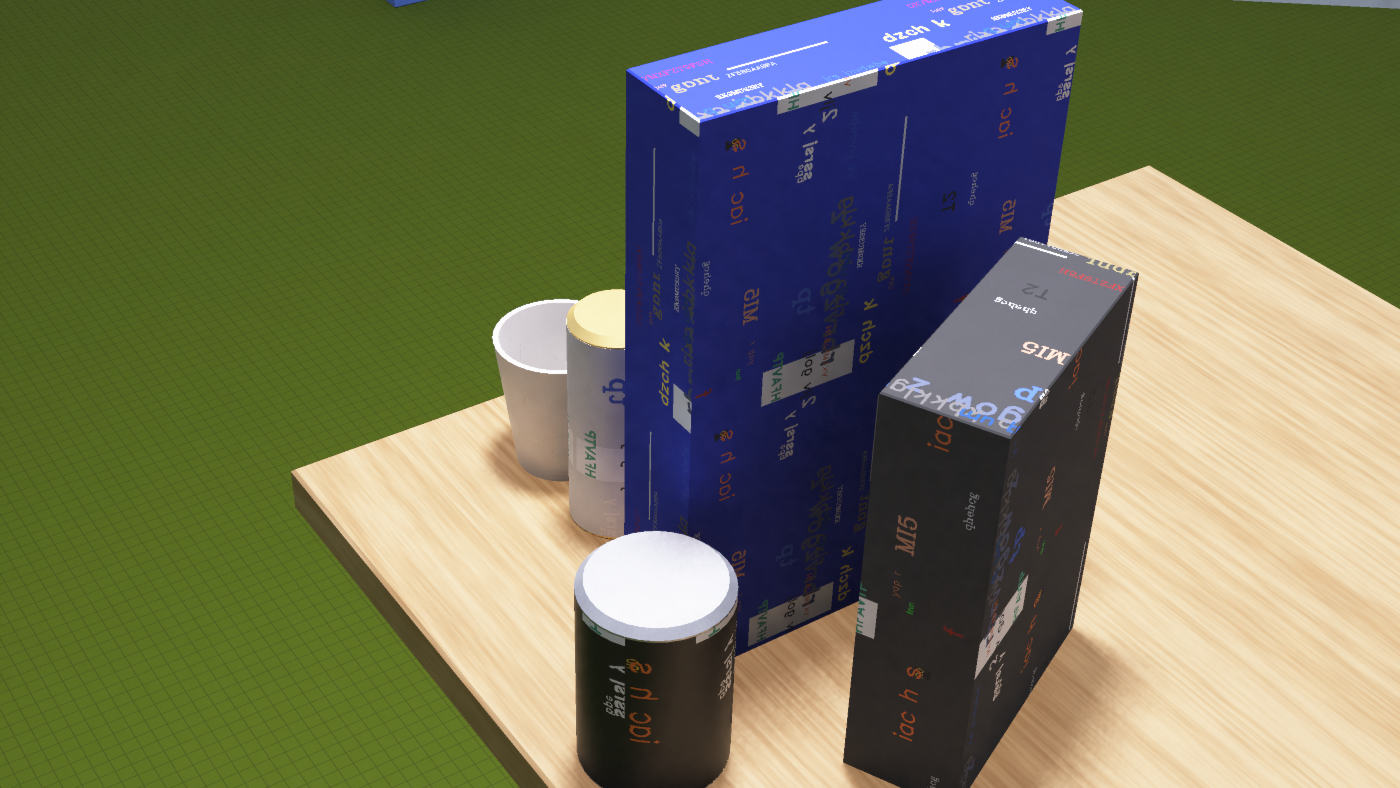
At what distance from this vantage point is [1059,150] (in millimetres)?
924

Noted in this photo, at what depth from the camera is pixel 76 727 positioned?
222.5 cm

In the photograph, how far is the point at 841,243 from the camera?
0.87m

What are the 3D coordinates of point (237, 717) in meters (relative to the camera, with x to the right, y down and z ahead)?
(-0.540, 0.378, 2.245)

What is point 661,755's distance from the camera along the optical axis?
87.6 centimetres

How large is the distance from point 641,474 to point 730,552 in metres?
0.06

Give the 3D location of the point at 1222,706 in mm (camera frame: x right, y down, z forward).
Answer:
(261, 156, 961)

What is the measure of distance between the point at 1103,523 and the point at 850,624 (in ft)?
0.56

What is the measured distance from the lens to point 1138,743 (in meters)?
0.94

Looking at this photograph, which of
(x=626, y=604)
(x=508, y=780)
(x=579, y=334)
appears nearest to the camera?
(x=626, y=604)

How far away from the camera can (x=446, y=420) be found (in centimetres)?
114.0

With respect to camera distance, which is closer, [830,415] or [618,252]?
[830,415]

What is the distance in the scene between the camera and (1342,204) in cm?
330.4

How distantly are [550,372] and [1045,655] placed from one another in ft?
0.99

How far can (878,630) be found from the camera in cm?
86.5

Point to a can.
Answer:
[654,661]

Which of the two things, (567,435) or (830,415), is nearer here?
(830,415)

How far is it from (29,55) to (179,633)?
1707 mm
